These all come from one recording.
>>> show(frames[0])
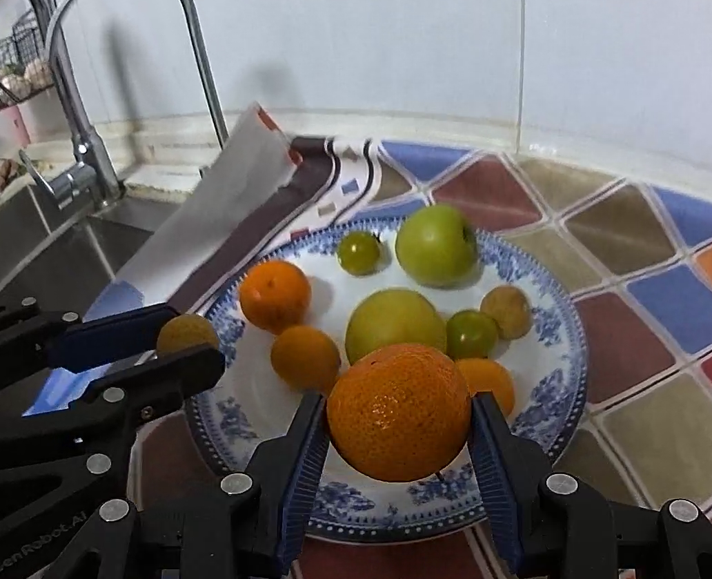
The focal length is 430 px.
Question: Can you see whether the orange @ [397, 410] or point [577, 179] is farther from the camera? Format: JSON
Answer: {"result": "point [577, 179]"}

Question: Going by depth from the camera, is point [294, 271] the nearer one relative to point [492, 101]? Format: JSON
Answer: {"result": true}

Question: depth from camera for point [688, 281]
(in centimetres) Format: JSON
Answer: {"result_cm": 23.0}

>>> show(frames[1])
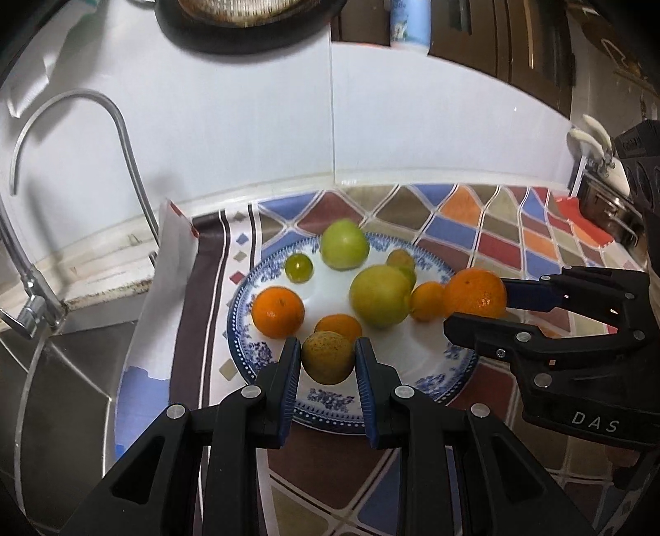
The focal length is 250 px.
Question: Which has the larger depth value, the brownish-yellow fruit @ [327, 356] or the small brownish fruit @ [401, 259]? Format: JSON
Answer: {"result": "small brownish fruit"}

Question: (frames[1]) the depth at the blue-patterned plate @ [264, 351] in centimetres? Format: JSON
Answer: {"result_cm": 18.3}

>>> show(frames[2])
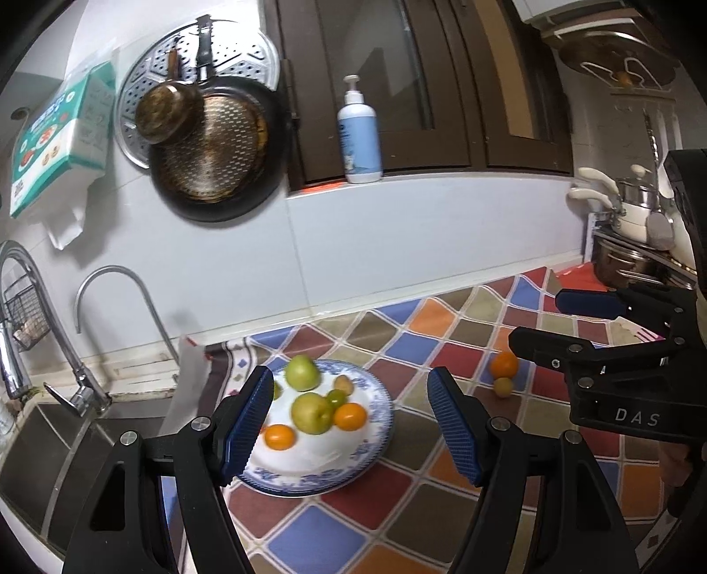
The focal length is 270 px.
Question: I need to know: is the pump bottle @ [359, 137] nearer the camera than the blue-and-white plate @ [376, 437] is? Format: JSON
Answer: {"result": false}

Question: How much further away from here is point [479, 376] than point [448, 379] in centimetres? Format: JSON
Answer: {"result_cm": 22.8}

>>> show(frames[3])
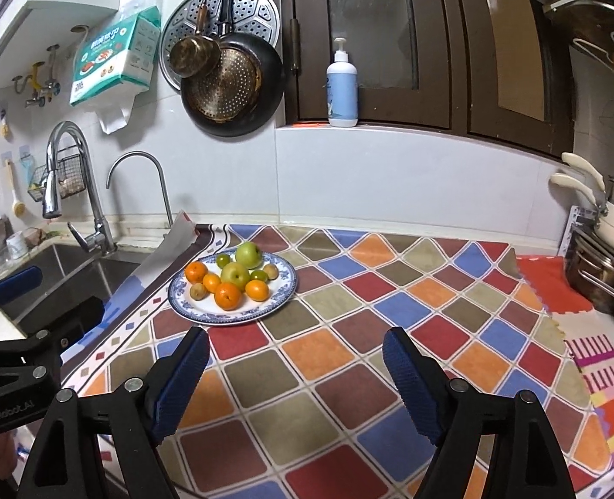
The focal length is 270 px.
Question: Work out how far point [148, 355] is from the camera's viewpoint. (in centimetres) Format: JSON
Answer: {"result_cm": 29.2}

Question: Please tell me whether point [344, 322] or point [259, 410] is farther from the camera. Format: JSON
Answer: {"result": "point [344, 322]"}

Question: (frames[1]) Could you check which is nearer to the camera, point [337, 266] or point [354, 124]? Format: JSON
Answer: {"result": "point [337, 266]"}

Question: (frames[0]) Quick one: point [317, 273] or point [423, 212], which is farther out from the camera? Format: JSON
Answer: {"result": "point [317, 273]"}

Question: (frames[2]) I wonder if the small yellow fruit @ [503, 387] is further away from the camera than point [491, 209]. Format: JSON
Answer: {"result": false}

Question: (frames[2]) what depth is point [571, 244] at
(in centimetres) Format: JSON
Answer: {"result_cm": 52.2}

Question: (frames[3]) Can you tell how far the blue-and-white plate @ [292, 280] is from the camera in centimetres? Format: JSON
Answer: {"result_cm": 43.5}

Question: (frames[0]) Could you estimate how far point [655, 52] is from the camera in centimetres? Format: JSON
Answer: {"result_cm": 20.3}

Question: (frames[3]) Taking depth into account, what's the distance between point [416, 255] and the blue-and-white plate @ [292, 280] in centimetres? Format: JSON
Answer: {"result_cm": 25.5}

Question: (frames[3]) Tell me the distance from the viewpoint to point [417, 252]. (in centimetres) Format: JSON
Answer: {"result_cm": 50.5}

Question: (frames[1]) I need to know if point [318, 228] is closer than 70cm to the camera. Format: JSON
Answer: {"result": true}

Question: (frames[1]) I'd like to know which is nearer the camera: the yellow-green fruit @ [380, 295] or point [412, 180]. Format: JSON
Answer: {"result": "yellow-green fruit @ [380, 295]"}

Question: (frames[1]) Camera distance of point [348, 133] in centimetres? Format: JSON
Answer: {"result_cm": 29.3}

